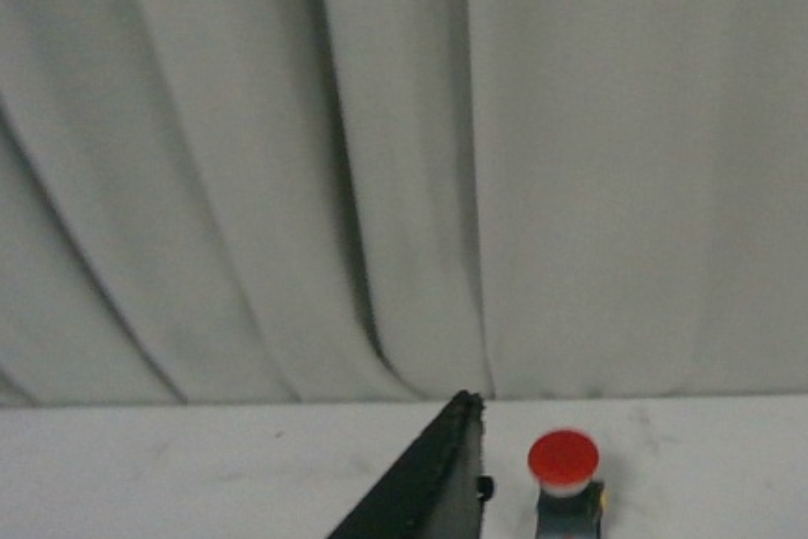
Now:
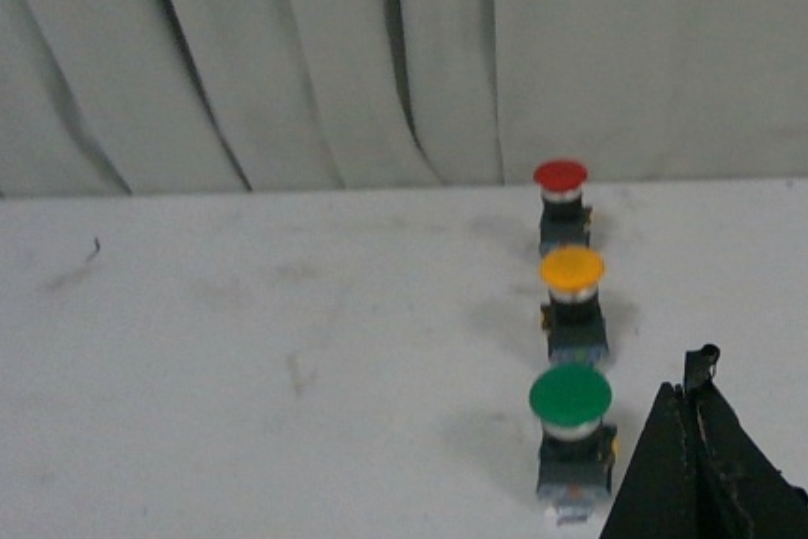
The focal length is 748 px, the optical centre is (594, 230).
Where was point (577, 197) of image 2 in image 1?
[582, 490]
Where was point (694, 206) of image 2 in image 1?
[733, 445]
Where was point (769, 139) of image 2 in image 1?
out of view
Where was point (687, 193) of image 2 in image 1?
[722, 421]
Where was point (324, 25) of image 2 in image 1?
[260, 245]
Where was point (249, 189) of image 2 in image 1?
[183, 403]
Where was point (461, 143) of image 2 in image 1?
[440, 361]
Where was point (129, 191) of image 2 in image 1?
[35, 404]
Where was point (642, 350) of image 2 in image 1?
out of view
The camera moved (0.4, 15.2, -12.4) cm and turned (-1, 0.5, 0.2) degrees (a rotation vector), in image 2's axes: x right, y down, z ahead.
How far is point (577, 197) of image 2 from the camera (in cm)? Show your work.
Same point in image 1: (582, 490)
Lens distortion: small
Corrected for the turn = (582, 490) rotated by (1, -0.5, -0.2) degrees = (576, 476)
Disparity in y = 476 − 197 = 279 px
Pixels from centre = 476 − 230 = 246 px
Depth = (focal length × move down − pixels from centre × move ahead) / disparity = (748 × 15.2 − 246 × (-12.4)) / 279 = (11369.6 − (-3050.4)) / 279 = 14420 / 279 = 51.7 cm
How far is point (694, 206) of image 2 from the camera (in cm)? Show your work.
Same point in image 1: (733, 445)
Lens distortion: small
Corrected for the turn = (733, 445) rotated by (1, -0.5, -0.2) degrees = (726, 430)
Disparity in y = 430 − 206 = 224 px
Pixels from centre = 430 − 230 = 200 px
Depth = (focal length × move down − pixels from centre × move ahead) / disparity = (748 × 15.2 − 200 × (-12.4)) / 224 = (11369.6 − (-2480)) / 224 = 13849.6 / 224 = 61.8 cm
